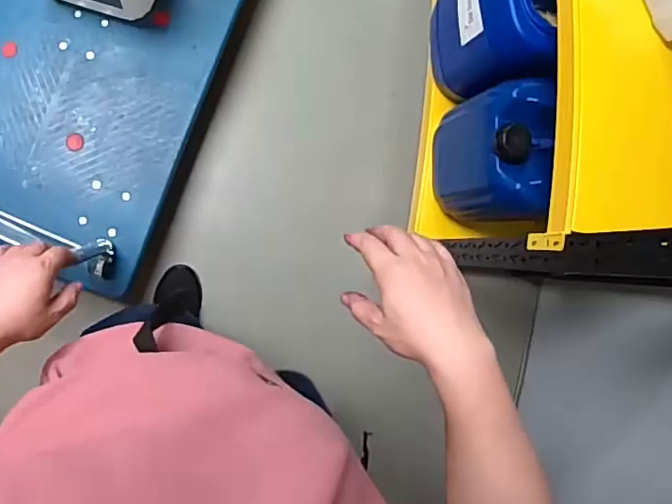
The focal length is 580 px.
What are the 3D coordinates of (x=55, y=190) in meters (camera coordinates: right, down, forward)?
(-0.626, -0.128, 1.186)

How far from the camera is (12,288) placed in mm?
490

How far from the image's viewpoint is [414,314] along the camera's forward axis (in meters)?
0.475

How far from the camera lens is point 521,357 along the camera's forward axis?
5.385ft

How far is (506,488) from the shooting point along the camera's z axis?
0.414 metres

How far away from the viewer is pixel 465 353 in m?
0.456

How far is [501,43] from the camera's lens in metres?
1.048

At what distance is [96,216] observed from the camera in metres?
1.210

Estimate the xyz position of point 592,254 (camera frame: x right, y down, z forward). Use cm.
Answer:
(32.0, 1.4, 66.9)

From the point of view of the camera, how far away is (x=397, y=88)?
160.6 cm

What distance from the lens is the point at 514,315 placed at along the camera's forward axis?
5.328 ft

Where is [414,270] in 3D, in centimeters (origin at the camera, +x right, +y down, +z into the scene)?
(6.7, 1.7, 49.4)
